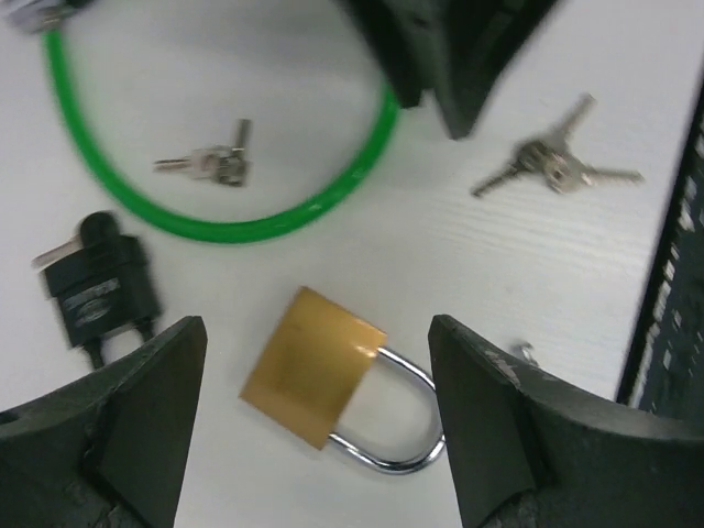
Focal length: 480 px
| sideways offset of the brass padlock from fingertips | Right 3 millimeters |
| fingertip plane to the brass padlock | 38 millimeters |
